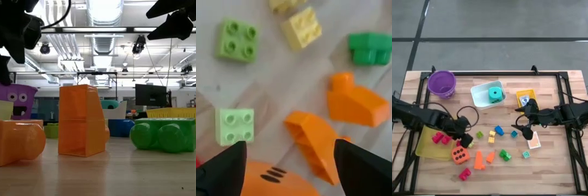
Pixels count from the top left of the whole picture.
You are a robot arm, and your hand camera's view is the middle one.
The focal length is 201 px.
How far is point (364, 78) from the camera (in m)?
0.285
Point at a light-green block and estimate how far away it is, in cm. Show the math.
Location: (235, 126)
Edge pixels: (215, 127), (253, 127)
Apparent size = 253 - 215 = 38 px
Physical size ≈ 3.5 cm
Distance = focal length × physical size / apparent size = 201 × 3.5 / 38 = 18.5 cm
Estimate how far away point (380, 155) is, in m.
0.326
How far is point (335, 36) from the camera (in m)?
0.249
